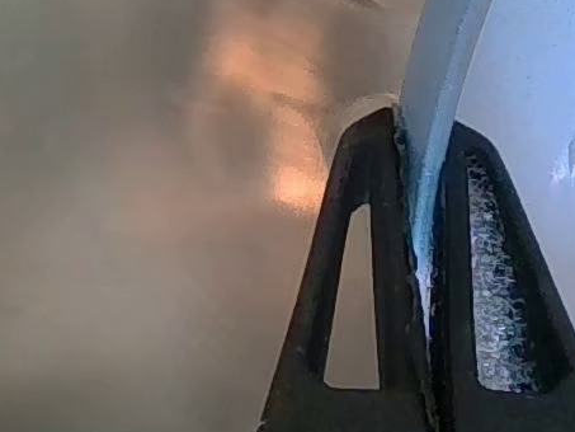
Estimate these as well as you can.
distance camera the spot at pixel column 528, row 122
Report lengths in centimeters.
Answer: about 16.2 centimeters
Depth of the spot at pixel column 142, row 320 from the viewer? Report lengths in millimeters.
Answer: about 419 millimeters
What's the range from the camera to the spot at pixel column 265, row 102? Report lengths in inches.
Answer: about 16.5 inches
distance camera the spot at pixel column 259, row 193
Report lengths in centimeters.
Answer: about 42.6 centimeters
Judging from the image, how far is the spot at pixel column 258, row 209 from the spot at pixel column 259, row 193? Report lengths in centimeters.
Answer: about 0.8 centimeters
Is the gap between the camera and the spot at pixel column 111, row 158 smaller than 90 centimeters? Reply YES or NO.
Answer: YES
